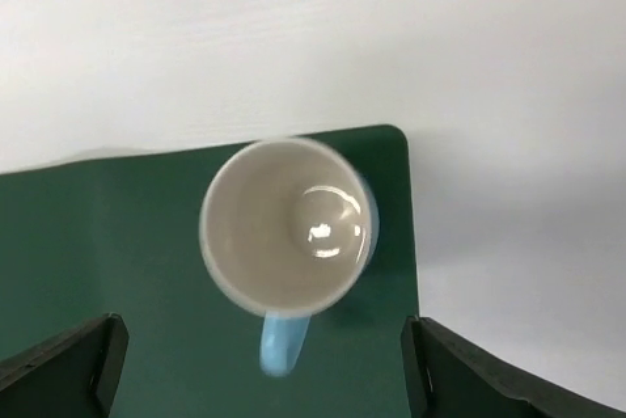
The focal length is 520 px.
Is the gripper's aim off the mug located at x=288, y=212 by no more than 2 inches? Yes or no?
no
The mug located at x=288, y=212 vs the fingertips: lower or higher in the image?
higher
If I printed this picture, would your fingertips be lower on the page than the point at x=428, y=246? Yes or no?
yes
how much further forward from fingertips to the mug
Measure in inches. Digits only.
6.0
